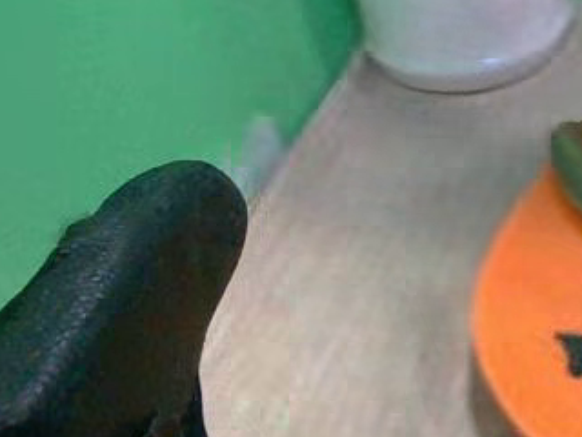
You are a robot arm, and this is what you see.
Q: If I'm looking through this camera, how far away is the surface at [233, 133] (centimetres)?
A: 33.1 centimeters
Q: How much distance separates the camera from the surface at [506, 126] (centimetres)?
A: 33.7 centimeters
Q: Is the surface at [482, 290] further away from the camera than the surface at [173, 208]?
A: Yes
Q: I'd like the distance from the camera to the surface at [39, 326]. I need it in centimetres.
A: 6.9 centimeters
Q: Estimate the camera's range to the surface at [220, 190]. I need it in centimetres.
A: 9.9 centimeters
